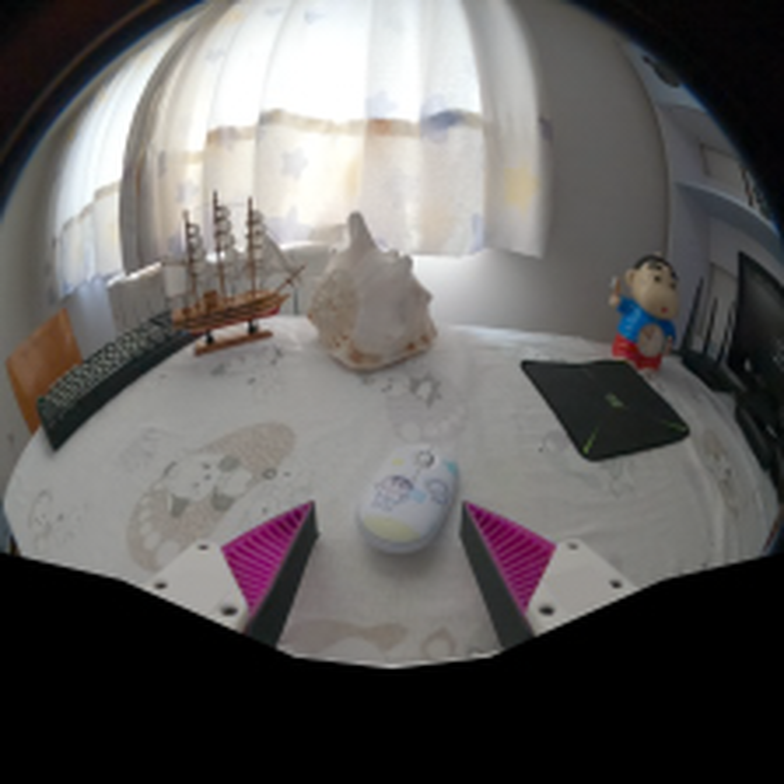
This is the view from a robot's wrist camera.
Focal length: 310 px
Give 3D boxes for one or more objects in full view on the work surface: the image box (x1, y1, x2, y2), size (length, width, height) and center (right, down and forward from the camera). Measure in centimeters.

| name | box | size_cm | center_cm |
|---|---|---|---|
| white computer mouse | [357, 444, 458, 553] | [9.3, 5.7, 2.6] | [1.4, 7.6, 21.1] |

